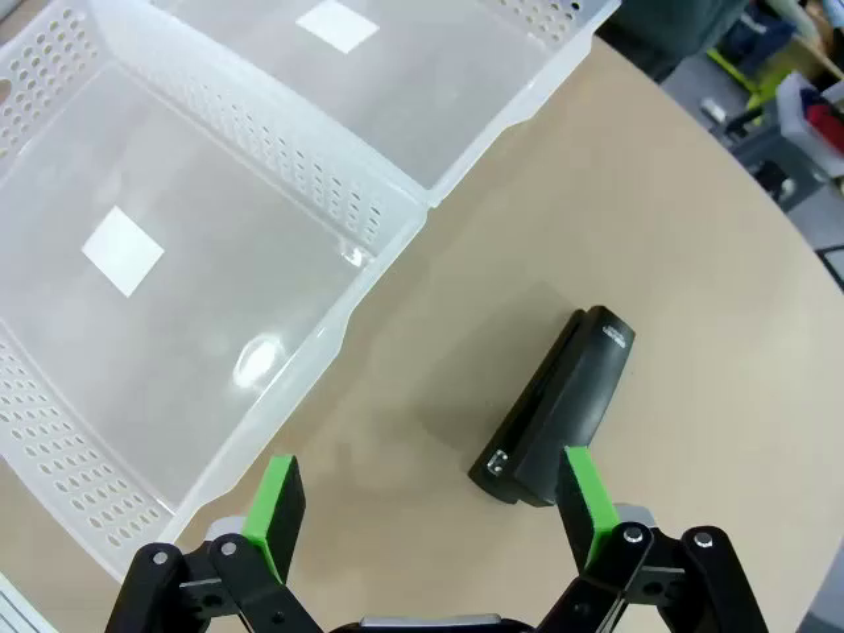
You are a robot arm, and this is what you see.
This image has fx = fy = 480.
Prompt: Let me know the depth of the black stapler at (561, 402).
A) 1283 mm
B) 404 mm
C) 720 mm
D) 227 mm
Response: D) 227 mm

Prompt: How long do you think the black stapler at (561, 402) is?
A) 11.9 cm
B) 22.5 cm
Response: A) 11.9 cm

